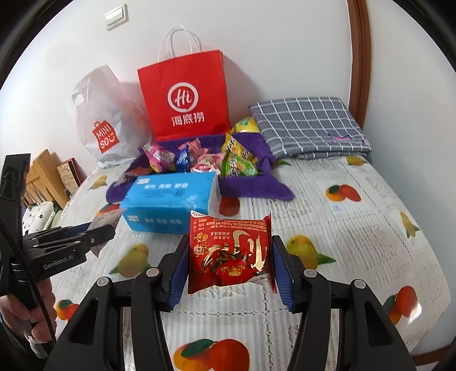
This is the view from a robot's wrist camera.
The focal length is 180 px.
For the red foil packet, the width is 4.7 cm.
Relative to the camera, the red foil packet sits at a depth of 9.3 cm.
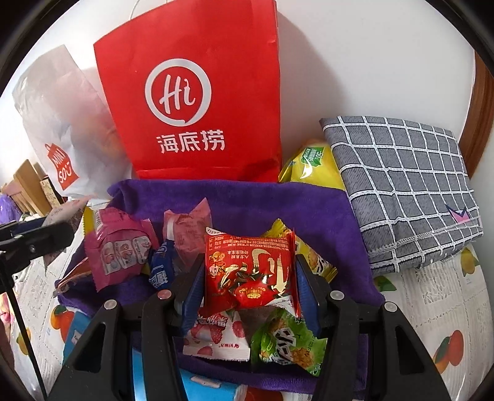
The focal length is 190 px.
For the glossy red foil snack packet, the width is 4.6 cm.
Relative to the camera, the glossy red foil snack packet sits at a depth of 9.4 cm.
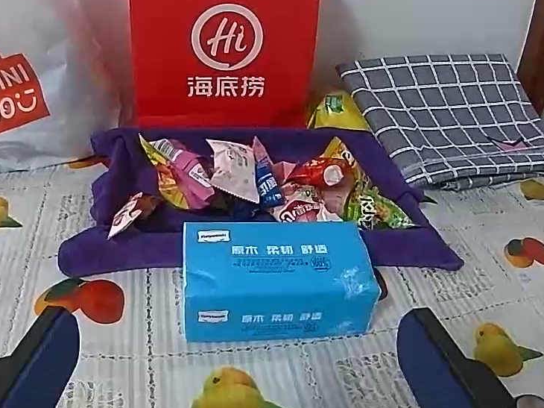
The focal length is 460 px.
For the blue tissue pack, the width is 9.8 cm.
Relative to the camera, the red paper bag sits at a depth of 51.1 cm.
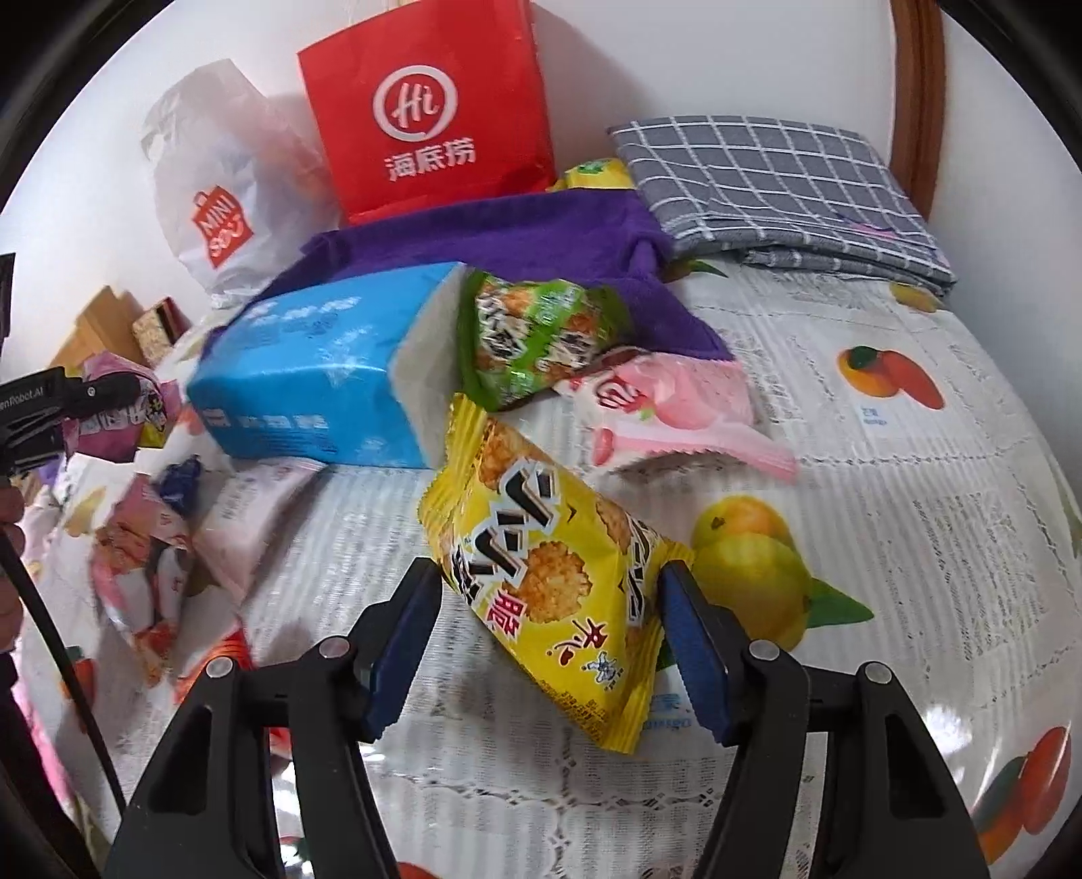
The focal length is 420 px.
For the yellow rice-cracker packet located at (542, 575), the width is 4.1 cm.
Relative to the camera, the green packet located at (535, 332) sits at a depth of 16.6 cm.
